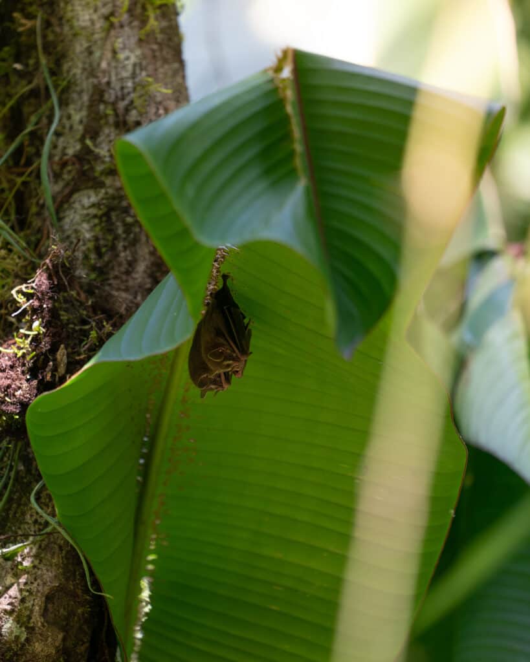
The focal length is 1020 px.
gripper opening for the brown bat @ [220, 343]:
3 cm.
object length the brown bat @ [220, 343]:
7 cm.
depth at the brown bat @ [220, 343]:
53 cm.
